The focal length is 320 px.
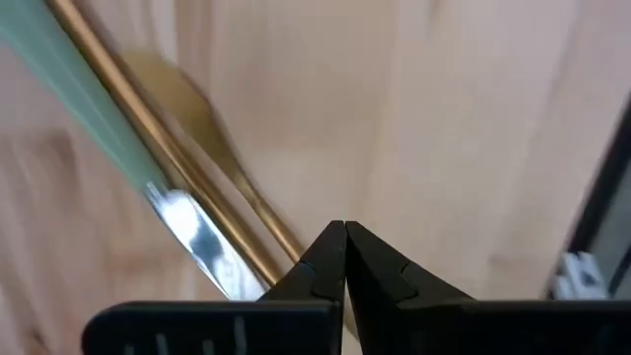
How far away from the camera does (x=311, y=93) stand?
0.458 feet

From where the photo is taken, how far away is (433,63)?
0.14 m

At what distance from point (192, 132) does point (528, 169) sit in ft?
0.58

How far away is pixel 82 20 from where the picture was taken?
11.4 cm

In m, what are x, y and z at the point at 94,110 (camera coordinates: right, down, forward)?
(-0.089, -0.027, 0.126)

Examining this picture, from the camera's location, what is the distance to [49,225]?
0.14 meters

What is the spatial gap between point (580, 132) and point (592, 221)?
6.8 centimetres

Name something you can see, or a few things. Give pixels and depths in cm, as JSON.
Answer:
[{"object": "silvery blade", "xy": [192, 232], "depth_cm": 15.3}]

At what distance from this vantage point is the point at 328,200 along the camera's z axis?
0.16 m

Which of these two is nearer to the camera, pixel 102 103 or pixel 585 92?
pixel 102 103

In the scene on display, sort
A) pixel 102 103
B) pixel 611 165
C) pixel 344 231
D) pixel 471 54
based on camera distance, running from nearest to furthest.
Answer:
pixel 344 231
pixel 102 103
pixel 471 54
pixel 611 165

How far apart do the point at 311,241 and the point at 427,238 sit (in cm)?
6.8

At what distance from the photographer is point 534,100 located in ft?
0.53

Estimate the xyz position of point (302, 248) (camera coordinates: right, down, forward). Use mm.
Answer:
(-8, 36, 169)

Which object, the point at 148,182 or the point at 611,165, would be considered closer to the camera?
the point at 148,182

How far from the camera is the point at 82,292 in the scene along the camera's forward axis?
15.4cm

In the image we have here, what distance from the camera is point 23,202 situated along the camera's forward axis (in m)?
0.13

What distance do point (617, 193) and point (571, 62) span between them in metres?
0.10
